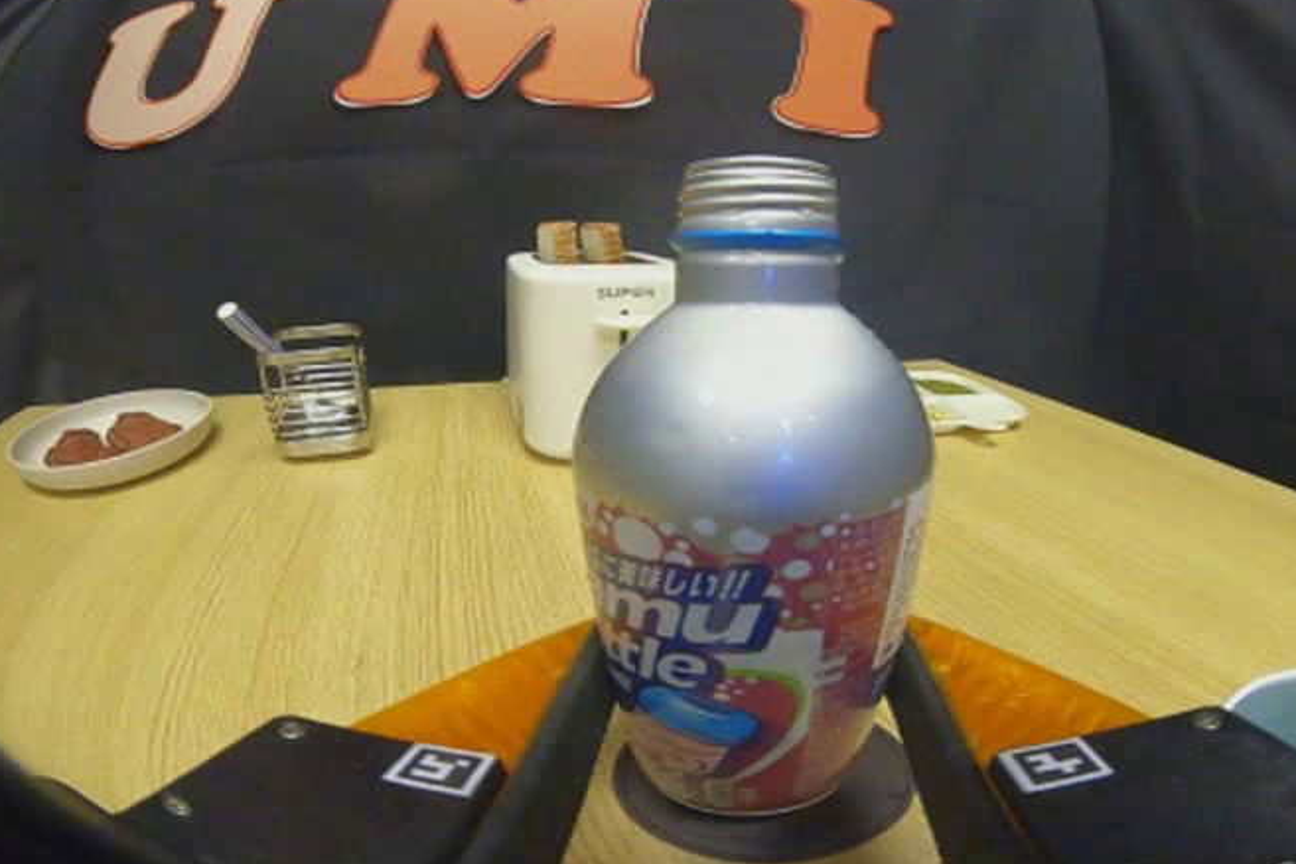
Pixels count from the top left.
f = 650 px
Checking: how far is the dark round coaster from my camera right now?
=> Approx. 5.8 inches.
What is the distance between the camera and the silver bottle?
=> Approx. 3.7 inches.
The silver bottle: how wide?
=> Approx. 2.4 inches.
